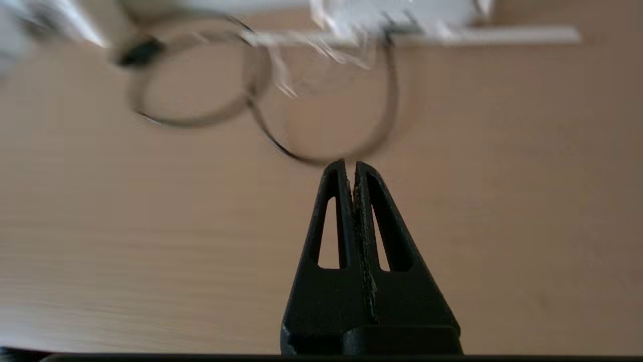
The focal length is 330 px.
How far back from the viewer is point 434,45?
18.37 inches

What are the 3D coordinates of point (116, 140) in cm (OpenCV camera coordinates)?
(-29.8, -6.7, 46.8)

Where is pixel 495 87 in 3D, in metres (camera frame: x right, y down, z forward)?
(0.220, -0.125, 0.409)

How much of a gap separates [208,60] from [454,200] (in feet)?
1.45

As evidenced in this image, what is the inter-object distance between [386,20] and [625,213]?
1.208 feet

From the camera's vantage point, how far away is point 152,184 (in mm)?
412

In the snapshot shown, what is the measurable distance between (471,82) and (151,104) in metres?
0.46

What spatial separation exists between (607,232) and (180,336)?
406mm

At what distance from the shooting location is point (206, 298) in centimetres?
31.9

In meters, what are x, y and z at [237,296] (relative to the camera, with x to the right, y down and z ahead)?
(-0.083, 0.107, 0.316)

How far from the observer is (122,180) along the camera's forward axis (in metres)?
0.42

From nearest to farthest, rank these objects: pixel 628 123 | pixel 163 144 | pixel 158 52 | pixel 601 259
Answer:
pixel 601 259 → pixel 628 123 → pixel 163 144 → pixel 158 52

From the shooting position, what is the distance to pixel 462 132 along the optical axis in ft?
1.25

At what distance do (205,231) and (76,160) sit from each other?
254 millimetres

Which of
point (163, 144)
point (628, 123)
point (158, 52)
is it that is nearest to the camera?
point (628, 123)

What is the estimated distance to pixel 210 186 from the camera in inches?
15.57

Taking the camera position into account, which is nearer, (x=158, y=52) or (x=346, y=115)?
(x=346, y=115)

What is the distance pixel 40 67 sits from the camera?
607mm

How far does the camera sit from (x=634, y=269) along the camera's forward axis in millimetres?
275

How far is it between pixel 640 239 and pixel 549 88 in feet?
0.65

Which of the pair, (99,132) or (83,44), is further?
(83,44)

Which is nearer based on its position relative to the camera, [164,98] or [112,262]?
[112,262]

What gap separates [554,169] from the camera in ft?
1.11
